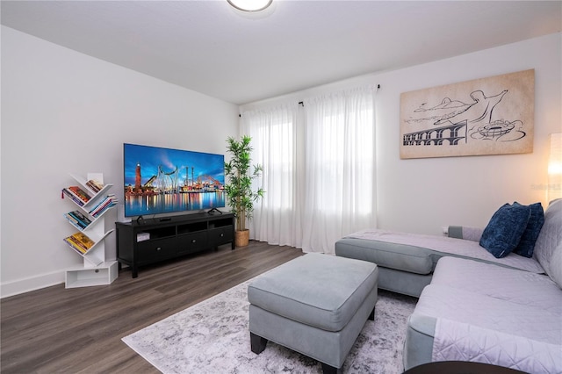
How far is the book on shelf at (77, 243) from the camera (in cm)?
266.6
